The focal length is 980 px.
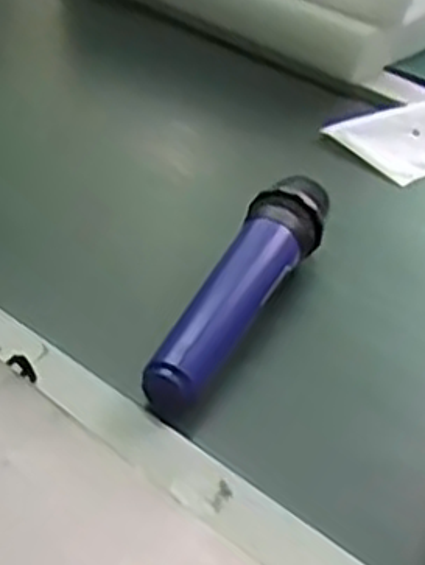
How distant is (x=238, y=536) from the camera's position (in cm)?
45.1

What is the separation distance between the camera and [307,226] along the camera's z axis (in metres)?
0.625

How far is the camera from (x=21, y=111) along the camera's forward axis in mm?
1080

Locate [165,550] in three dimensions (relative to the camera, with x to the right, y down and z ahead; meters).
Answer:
(-0.021, 0.123, 0.440)

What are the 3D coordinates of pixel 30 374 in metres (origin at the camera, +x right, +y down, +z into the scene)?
(-0.097, 0.049, 0.518)

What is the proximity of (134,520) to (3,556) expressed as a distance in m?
0.063

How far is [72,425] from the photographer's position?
497 mm

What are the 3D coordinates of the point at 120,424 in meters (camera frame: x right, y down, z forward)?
(-0.048, 0.074, 0.504)

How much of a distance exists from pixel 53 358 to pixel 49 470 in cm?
8.7

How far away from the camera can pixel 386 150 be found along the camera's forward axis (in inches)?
30.18

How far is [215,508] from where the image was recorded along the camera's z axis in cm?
46.4

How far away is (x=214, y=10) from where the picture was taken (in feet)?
3.118

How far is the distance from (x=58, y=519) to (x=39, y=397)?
81mm

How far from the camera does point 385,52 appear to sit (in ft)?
2.838

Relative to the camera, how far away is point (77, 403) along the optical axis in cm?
51.1
